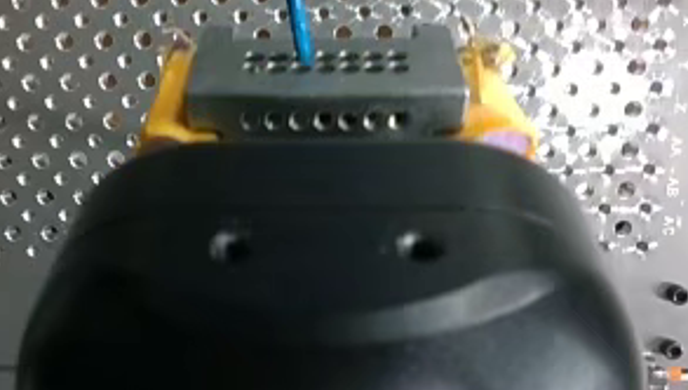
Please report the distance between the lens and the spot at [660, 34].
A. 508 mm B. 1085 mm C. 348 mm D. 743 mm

C

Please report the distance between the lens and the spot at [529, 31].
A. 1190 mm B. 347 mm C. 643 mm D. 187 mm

B

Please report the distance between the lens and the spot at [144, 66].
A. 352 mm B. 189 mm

A

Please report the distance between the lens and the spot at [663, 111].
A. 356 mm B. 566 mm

A

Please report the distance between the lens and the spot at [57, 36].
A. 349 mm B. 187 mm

A

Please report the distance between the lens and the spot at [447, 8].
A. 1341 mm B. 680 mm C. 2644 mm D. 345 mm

D

